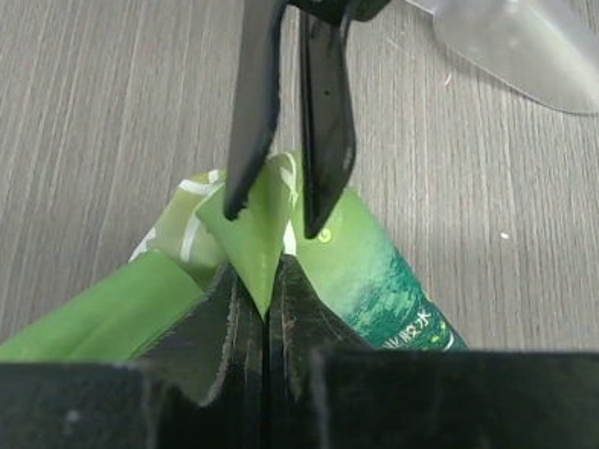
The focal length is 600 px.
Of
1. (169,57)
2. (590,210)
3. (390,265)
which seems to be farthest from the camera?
(169,57)

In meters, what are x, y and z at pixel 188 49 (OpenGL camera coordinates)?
(-0.066, 0.104, -0.347)

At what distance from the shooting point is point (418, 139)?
13.11 inches

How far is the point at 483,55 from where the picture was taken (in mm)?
338

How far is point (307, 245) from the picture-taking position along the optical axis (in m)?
0.158

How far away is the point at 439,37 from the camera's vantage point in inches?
13.66

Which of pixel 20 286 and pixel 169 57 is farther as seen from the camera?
pixel 169 57

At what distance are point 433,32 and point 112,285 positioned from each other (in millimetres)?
273

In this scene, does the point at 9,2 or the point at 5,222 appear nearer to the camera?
the point at 5,222

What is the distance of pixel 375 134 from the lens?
0.333m

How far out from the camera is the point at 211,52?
347 millimetres

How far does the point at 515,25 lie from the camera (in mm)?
326

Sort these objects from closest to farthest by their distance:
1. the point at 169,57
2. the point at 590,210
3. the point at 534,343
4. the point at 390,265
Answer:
1. the point at 390,265
2. the point at 534,343
3. the point at 590,210
4. the point at 169,57

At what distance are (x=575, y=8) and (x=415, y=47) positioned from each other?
0.103m

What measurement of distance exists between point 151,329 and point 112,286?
0.66 inches

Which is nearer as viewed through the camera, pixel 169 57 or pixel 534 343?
pixel 534 343

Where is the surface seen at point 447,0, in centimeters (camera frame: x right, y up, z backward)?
(8.4, 12.8, -33.7)

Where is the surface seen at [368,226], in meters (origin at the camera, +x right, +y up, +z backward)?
(0.019, 0.000, -0.167)

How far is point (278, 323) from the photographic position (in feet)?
0.317

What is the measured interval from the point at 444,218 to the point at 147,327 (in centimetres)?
21.2

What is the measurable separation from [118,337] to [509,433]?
4.76 inches

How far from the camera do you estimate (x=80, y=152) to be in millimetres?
327

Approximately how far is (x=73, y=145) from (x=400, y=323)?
230 millimetres
